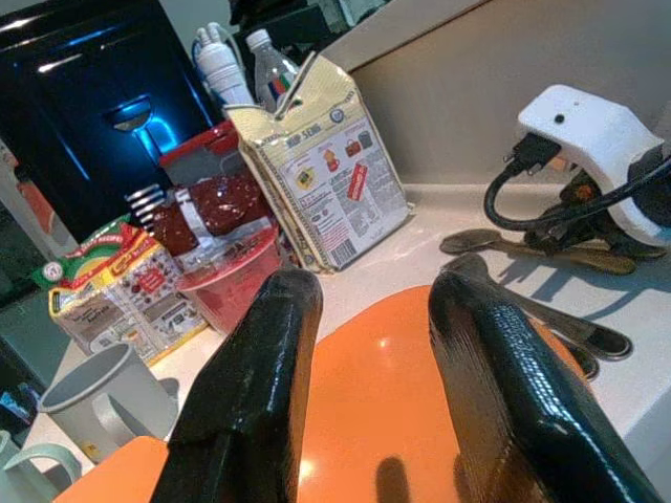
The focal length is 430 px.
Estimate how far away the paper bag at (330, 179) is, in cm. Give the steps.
Physical size ~ 21.2 cm
Edges: (286, 97), (369, 249)
Size in pixels = sqrt((369 - 286)**2 + (249 - 97)**2) = 173 px
Distance from the camera = focal length * physical size / size in pixels = 430 * 21.2 / 173 = 52.7 cm
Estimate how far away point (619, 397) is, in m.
0.217
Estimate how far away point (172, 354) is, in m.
0.520
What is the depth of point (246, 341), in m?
0.069
